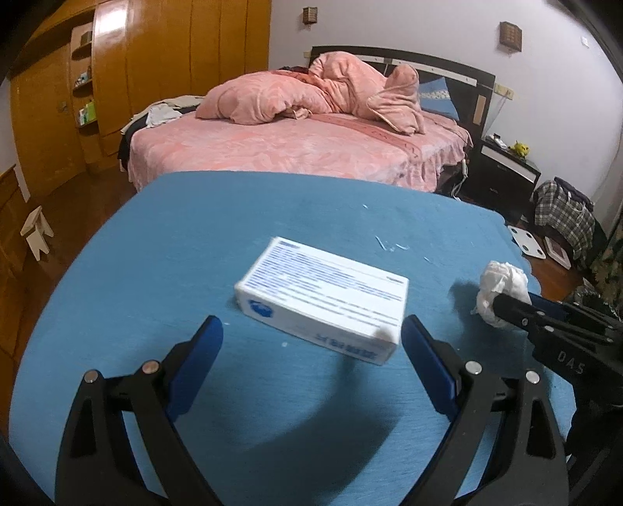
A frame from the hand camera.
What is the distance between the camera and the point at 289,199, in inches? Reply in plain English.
The camera sees the point at 289,199 at a depth of 11.3 inches.

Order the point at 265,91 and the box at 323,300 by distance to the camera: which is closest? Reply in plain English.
Between the point at 265,91 and the box at 323,300, the one more in the foreground is the box at 323,300.

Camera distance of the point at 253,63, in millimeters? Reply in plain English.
The camera sees the point at 253,63 at a depth of 2406 millimeters.

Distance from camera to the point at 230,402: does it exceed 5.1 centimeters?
Yep.

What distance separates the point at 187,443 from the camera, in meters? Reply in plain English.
The point at 187,443 lies at roughly 0.094 meters from the camera.

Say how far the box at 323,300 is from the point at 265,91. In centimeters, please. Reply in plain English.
Measured in 3D, the distance from the box at 323,300 to the point at 265,91 is 82.5 centimeters.

